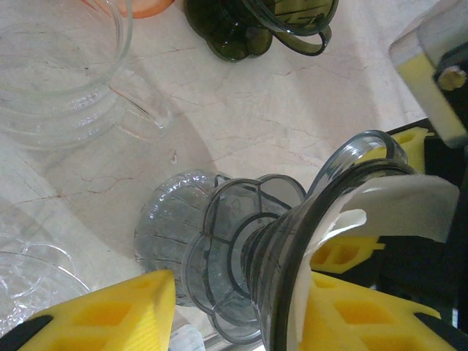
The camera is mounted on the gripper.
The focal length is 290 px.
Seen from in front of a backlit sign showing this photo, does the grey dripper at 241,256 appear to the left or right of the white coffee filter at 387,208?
left
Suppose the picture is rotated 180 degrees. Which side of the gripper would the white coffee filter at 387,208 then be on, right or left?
left
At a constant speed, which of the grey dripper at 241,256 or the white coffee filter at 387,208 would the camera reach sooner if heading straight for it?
the white coffee filter
